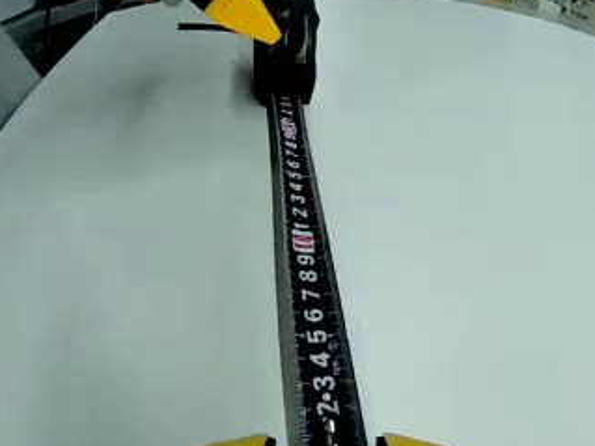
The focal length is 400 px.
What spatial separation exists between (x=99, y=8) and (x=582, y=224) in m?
1.21

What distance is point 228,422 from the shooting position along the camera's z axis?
0.440 feet

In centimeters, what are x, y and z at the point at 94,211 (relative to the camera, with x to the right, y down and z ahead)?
(-11.7, -0.7, 20.5)

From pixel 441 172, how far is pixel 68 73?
1.185 feet

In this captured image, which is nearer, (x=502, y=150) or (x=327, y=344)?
(x=327, y=344)

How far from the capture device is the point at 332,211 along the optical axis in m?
0.20

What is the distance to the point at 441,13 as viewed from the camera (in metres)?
0.45

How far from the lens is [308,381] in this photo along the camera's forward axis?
13.6cm

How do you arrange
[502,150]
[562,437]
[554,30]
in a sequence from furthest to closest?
[554,30], [502,150], [562,437]

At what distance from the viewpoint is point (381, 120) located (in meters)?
0.26

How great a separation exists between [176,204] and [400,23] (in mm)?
350

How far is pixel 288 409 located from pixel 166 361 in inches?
2.12

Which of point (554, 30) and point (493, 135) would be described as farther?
point (554, 30)

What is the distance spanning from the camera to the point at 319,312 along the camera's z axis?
15.7cm

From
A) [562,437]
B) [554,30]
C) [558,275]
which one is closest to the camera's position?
[562,437]

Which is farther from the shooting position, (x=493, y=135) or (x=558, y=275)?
(x=493, y=135)

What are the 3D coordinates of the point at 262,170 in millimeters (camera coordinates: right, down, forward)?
(-21, -30, 226)

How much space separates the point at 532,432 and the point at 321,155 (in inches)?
7.38

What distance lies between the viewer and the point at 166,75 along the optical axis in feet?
1.02

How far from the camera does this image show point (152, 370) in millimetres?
147

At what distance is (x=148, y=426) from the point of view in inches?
5.16

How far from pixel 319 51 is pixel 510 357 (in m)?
0.30

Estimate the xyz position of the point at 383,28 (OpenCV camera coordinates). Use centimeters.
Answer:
(9.0, -21.4, 38.8)
